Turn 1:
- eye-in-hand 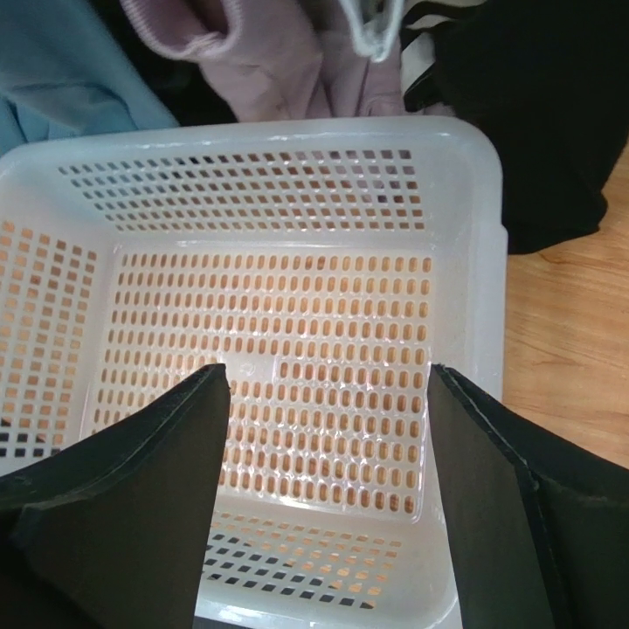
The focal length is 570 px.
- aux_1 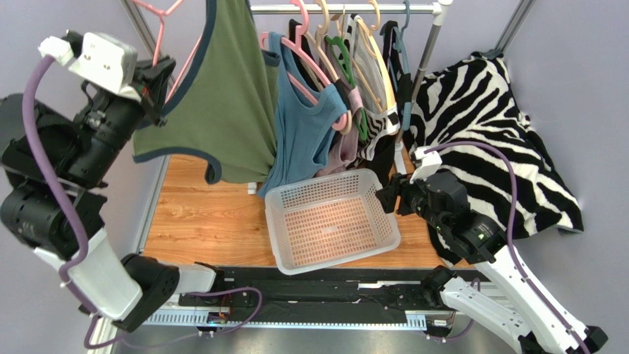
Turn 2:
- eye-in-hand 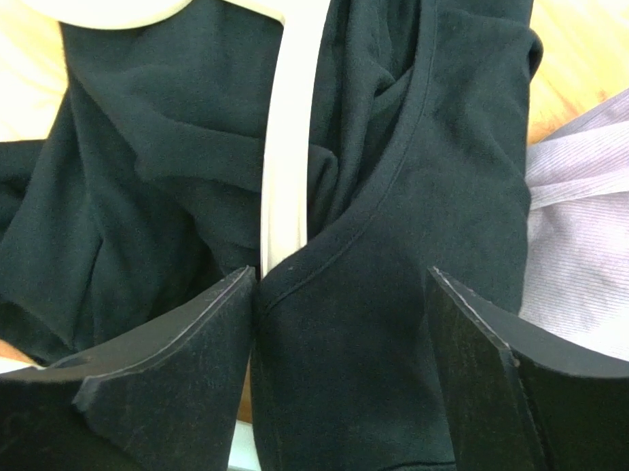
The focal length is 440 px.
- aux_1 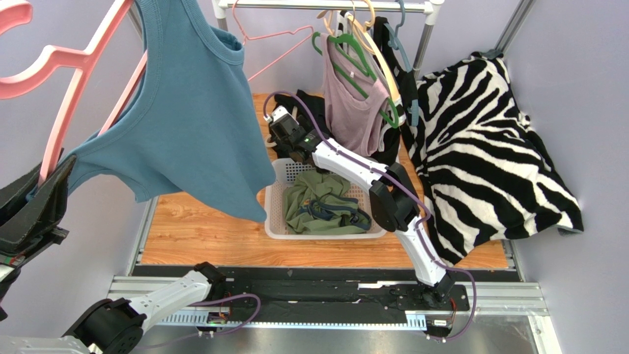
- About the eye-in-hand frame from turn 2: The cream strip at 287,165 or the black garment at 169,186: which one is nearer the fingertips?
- That's the cream strip.
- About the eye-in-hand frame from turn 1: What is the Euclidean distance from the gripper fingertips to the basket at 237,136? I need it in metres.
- Around 0.223 m to the basket at 237,136.
